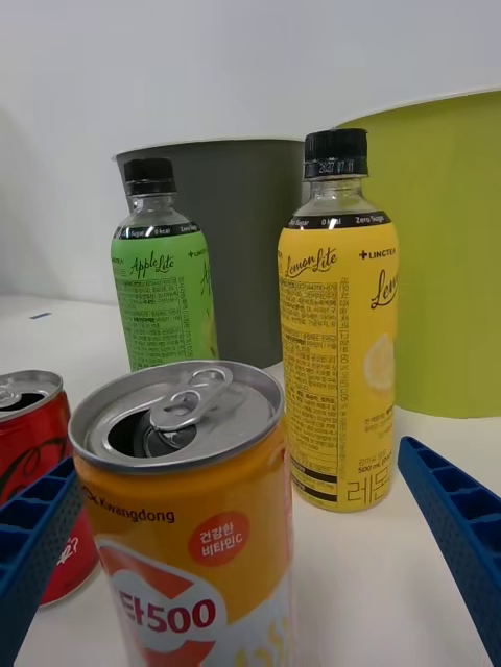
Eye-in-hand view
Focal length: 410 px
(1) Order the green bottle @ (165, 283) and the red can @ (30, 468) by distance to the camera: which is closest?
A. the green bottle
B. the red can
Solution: B
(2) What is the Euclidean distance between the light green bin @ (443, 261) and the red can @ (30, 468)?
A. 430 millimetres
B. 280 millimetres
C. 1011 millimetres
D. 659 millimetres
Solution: B
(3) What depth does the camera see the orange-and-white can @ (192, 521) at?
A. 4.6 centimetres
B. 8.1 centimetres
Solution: B
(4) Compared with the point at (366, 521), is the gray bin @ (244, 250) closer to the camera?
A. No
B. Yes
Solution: A
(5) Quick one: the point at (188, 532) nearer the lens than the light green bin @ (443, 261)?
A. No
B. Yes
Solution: B
